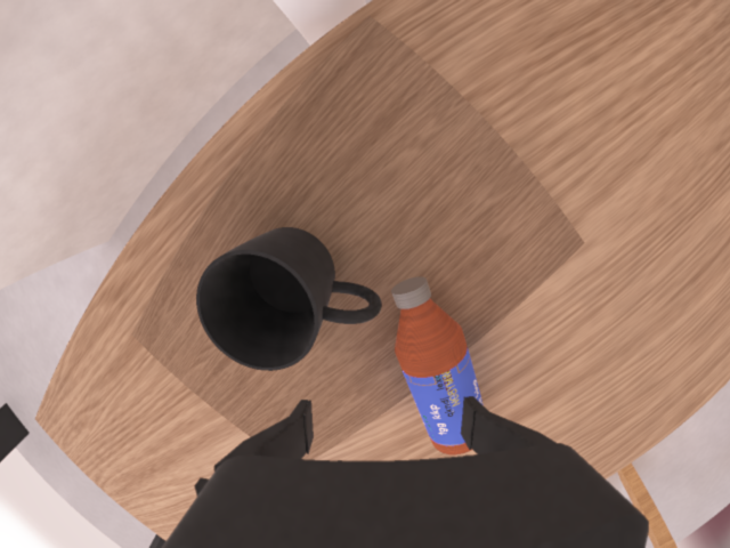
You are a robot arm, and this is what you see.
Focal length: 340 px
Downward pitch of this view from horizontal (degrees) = 70
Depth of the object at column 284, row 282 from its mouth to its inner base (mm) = 88
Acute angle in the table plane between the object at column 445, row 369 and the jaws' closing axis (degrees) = 69
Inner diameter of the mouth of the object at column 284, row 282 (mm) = 87
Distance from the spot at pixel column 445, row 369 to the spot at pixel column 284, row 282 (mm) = 162
